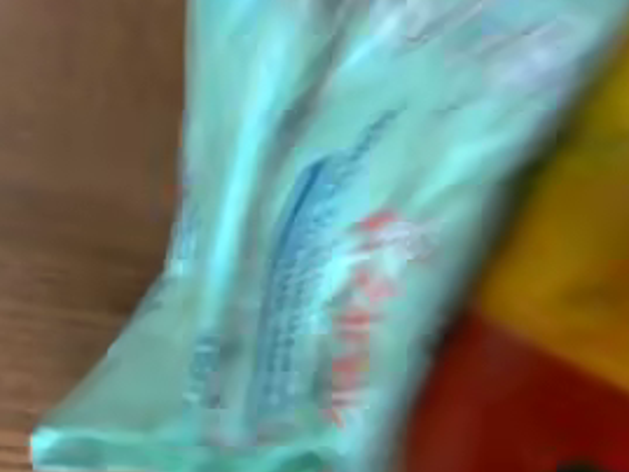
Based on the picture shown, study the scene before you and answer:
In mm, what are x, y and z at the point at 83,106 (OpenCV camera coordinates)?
(-44, -25, 139)

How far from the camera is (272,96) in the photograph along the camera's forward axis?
12.2 centimetres

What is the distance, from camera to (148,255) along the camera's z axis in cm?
15.4

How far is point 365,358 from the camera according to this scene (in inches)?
5.39

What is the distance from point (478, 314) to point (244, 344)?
0.04m

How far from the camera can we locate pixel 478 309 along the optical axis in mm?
145

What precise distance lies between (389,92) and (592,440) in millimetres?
68

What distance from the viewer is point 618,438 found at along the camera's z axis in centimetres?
13.5

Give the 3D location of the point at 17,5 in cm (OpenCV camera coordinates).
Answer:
(-5.3, -4.1, 12.9)

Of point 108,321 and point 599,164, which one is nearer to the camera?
point 599,164

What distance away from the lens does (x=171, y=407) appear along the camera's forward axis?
0.430 feet

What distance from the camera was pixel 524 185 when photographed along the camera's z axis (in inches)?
5.53

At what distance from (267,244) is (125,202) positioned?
37 mm

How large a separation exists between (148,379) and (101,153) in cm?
4.5

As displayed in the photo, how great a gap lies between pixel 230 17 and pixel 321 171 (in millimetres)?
30

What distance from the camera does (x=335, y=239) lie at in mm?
129

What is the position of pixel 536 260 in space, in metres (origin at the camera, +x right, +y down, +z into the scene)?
(0.038, 0.004, 0.140)

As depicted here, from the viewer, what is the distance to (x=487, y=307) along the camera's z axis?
0.14m

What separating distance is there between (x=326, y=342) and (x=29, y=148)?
2.61 inches

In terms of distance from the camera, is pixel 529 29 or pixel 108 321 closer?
pixel 529 29
